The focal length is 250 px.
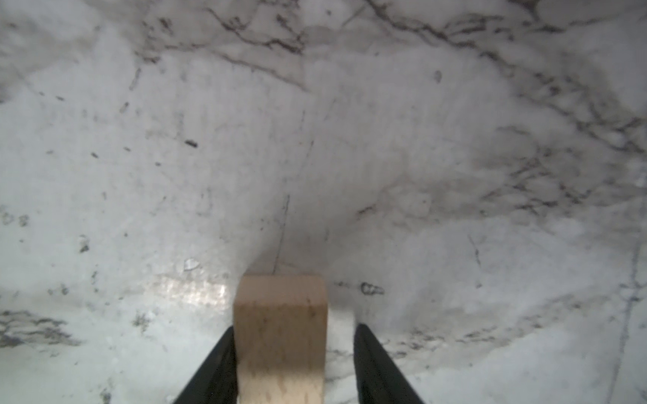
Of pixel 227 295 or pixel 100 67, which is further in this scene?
pixel 227 295

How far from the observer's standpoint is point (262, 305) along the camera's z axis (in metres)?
0.075

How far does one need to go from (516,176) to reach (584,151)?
2.1 cm

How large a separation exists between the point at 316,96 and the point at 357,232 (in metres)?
0.043

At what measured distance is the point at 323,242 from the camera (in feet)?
0.286

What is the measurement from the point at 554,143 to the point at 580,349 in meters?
0.083

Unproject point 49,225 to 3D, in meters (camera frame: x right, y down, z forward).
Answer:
(-0.090, 0.007, 0.075)

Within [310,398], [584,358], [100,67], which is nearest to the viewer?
[100,67]

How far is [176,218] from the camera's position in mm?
79

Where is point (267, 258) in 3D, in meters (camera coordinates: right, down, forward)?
(-0.020, 0.018, 0.087)

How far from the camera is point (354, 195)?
0.275 ft

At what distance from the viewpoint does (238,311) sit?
7.4 cm

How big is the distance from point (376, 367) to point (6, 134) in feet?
0.413

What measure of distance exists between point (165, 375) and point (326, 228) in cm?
8.6

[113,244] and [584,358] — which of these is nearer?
[113,244]

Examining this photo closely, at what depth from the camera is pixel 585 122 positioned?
85mm

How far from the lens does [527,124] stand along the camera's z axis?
0.083 metres

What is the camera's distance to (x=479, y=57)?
7.6cm

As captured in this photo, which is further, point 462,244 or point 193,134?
point 462,244

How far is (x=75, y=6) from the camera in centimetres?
6.0

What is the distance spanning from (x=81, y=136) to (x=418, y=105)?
101 mm

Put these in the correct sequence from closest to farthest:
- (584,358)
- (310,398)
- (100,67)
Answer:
1. (100,67)
2. (310,398)
3. (584,358)

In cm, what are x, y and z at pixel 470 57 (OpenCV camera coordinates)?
(4.1, -3.9, 7.5)
